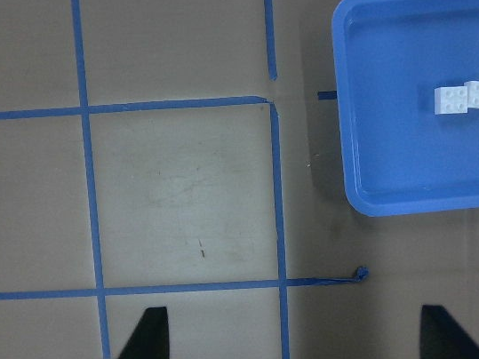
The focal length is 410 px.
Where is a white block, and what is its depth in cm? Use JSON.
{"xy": [451, 99], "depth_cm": 49.6}
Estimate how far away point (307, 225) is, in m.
0.54
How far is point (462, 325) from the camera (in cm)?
54.3
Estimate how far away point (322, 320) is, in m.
0.55
